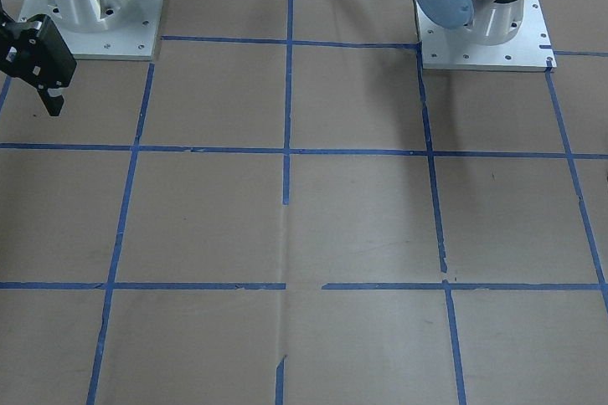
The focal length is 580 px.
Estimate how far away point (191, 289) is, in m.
0.84
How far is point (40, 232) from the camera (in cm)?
87.5
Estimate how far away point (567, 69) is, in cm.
109.1
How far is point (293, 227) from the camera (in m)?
0.90
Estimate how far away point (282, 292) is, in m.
0.85
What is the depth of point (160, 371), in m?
0.79
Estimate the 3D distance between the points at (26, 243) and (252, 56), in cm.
49.2
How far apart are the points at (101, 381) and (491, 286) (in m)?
0.56
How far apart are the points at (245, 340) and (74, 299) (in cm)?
25.3
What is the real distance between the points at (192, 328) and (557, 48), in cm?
83.9
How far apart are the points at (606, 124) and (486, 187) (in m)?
0.27
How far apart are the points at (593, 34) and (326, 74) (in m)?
0.54
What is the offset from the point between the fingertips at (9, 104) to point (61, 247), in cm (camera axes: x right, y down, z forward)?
-9.4, 16.2, 31.0
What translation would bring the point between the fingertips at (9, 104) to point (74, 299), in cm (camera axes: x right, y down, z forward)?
-5.8, 23.3, 27.4
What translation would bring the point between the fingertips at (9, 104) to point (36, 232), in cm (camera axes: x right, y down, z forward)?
-13.5, 14.0, 31.8
